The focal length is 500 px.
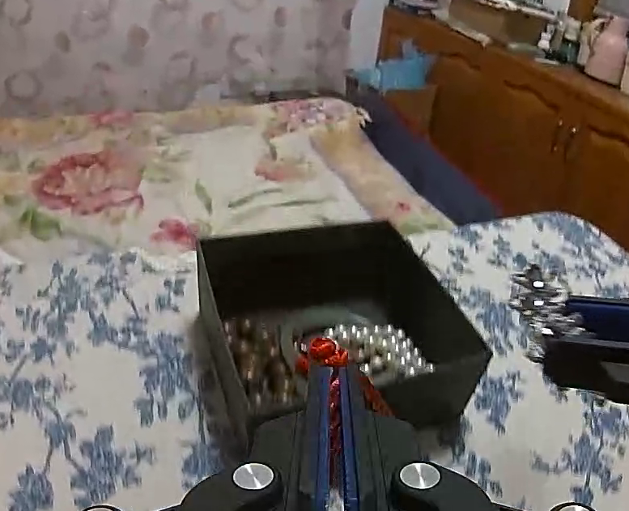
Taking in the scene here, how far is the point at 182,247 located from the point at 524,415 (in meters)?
0.671

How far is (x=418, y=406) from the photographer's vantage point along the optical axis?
0.792ft

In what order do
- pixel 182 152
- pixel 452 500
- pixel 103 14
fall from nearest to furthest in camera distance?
pixel 452 500
pixel 182 152
pixel 103 14

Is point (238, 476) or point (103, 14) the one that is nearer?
point (238, 476)

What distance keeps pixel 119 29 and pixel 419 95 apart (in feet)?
4.003

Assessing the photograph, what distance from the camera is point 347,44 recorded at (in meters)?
2.062

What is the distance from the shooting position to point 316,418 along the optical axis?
99mm

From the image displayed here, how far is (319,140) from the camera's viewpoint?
1.253 m

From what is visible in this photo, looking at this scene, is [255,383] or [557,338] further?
[255,383]

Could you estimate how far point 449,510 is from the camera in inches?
2.73

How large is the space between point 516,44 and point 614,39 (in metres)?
0.365

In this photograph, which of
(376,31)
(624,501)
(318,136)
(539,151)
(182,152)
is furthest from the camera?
(376,31)

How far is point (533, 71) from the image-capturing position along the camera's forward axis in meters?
1.461

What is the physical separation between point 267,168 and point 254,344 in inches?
34.69

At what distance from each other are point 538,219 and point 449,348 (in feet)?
0.895

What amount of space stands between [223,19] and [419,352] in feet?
6.298

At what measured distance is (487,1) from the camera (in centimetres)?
154.0

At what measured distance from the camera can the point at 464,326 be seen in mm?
260

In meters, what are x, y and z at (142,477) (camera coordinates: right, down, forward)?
(-0.086, 0.110, 0.220)

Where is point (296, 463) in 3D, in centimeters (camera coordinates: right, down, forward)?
(-0.4, 3.9, 8.7)

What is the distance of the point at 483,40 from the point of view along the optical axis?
163.2 centimetres

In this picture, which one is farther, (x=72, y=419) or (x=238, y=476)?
(x=72, y=419)

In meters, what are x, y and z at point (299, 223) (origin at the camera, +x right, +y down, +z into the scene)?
(-0.029, -0.061, 0.941)
